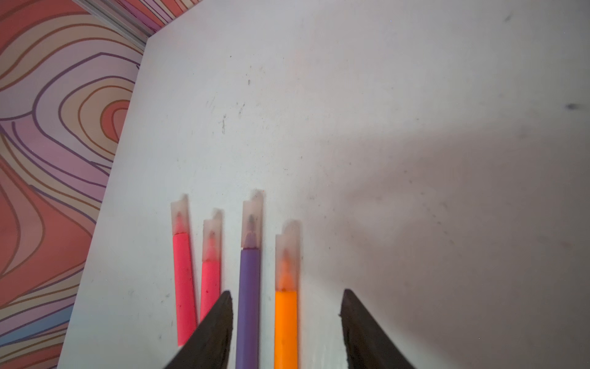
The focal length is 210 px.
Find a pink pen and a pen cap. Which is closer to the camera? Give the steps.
Pink pen: at (212, 224), depth ≈ 19.7 cm
Pen cap: at (179, 206), depth ≈ 23.3 cm
Compare the depths: 19.7 < 23.3
Closer: pink pen
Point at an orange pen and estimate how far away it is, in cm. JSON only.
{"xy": [287, 240], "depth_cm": 15.8}
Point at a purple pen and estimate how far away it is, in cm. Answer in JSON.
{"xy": [249, 296], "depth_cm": 15.5}
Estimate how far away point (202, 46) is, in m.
0.30
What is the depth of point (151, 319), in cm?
23.3
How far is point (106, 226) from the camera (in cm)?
35.3
